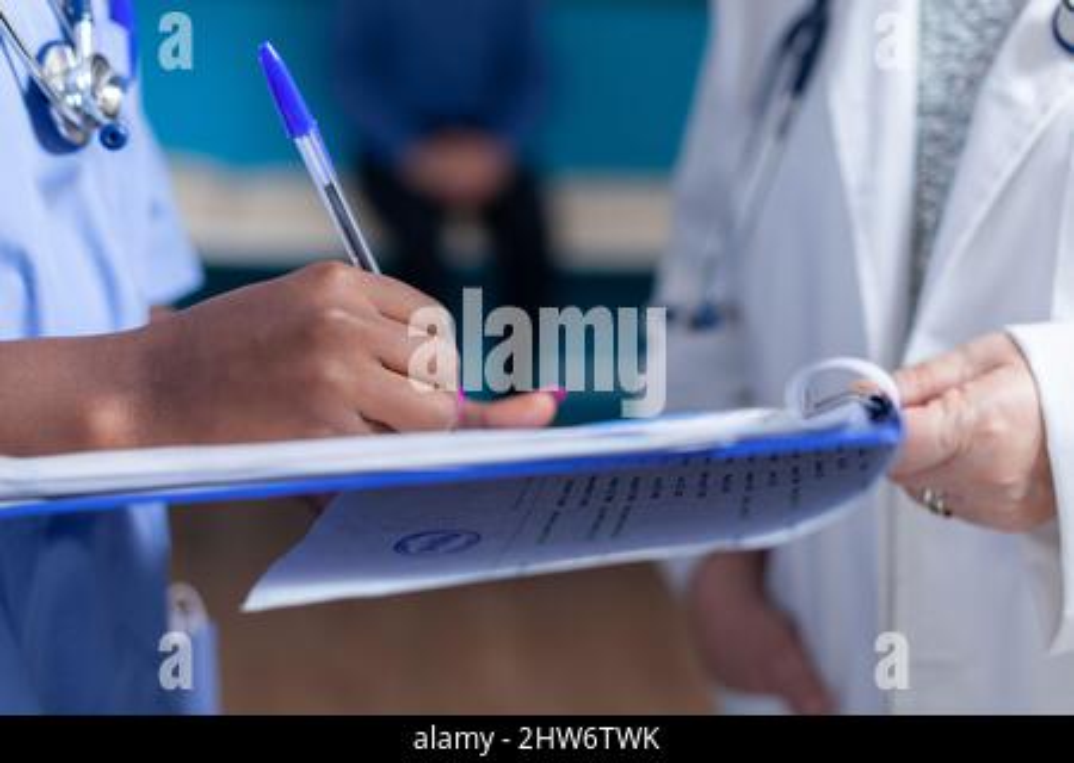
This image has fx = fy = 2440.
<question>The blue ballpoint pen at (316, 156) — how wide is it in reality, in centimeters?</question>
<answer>0.8</answer>
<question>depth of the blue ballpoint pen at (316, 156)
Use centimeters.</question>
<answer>88.2</answer>
